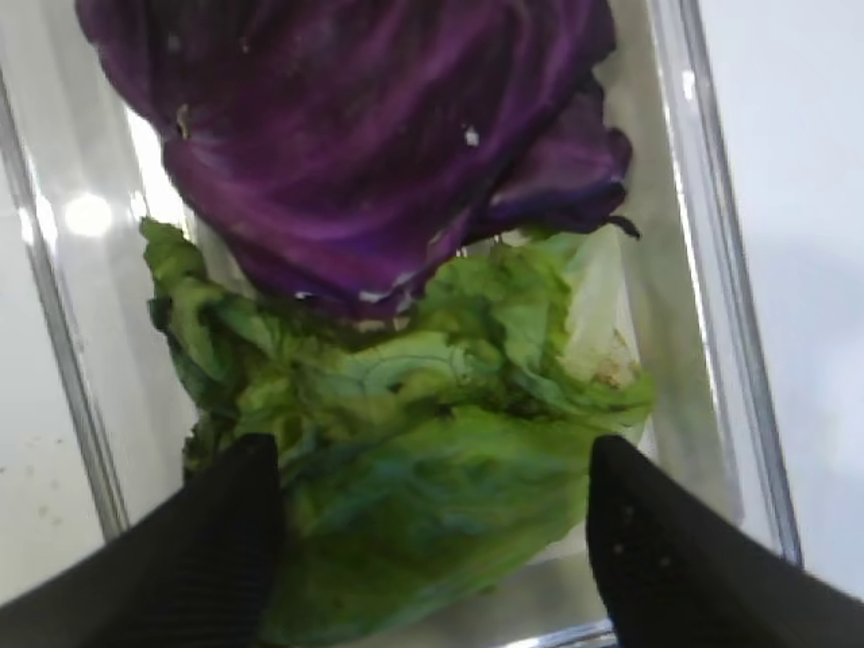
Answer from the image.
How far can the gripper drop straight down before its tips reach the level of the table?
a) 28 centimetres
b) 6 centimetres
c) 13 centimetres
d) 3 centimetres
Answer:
b
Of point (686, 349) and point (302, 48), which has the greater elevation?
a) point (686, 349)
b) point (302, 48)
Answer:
b
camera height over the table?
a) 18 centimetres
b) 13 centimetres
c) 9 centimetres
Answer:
a
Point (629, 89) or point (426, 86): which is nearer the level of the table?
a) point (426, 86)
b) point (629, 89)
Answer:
b
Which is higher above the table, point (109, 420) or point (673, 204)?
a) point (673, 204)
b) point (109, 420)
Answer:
a
